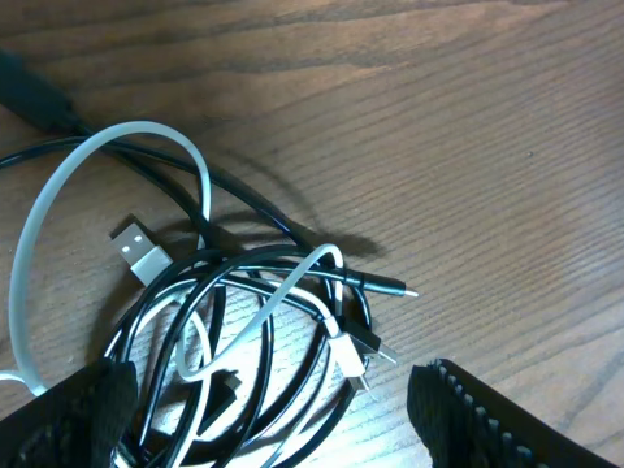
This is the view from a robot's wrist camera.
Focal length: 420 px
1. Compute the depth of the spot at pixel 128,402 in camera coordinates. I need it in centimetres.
10.0 cm
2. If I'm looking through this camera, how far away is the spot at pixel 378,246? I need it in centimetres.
19.5 cm
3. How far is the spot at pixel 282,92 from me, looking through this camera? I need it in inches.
6.8 in
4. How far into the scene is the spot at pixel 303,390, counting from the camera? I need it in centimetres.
19.1 cm
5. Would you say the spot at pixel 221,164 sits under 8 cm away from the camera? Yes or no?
no
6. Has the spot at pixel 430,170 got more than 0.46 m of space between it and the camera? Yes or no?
no
